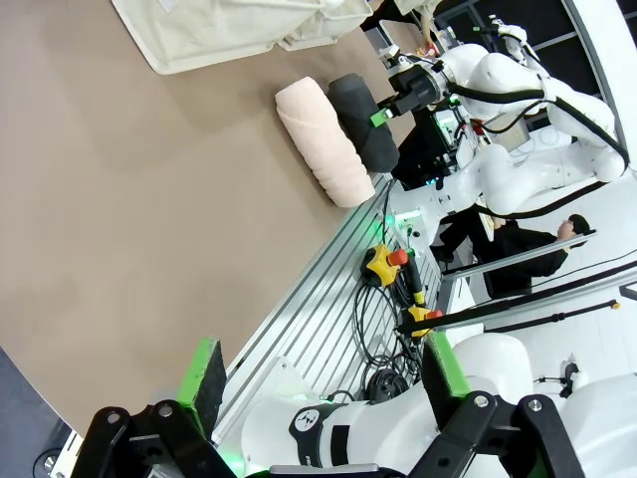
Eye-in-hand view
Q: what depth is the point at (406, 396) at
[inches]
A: Roughly 15.5 inches from the viewpoint.
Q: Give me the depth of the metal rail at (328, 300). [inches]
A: About 29.4 inches.
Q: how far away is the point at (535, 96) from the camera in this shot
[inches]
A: Approximately 23.6 inches.
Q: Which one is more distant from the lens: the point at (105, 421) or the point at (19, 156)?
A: That would be the point at (19, 156).
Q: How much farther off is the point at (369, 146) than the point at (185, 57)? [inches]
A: 11.7 inches farther.
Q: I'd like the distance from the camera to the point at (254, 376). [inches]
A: 21.2 inches from the camera.
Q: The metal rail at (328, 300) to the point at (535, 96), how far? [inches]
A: It's about 24.1 inches.
